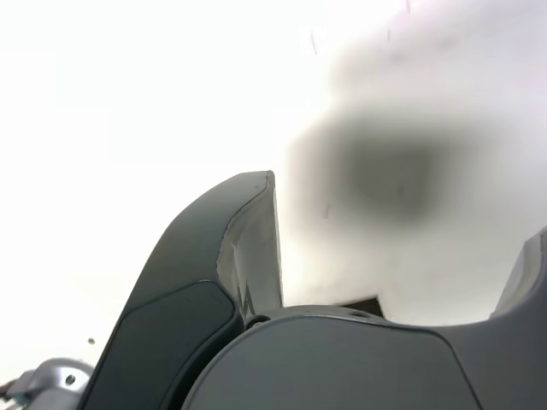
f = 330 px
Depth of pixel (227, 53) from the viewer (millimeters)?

About 231 millimeters from the camera.

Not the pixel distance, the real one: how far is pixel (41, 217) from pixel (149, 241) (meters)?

My estimate is 0.106 meters.

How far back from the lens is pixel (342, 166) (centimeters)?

26.0 centimeters or so.

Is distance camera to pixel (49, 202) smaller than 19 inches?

yes

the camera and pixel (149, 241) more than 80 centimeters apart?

no

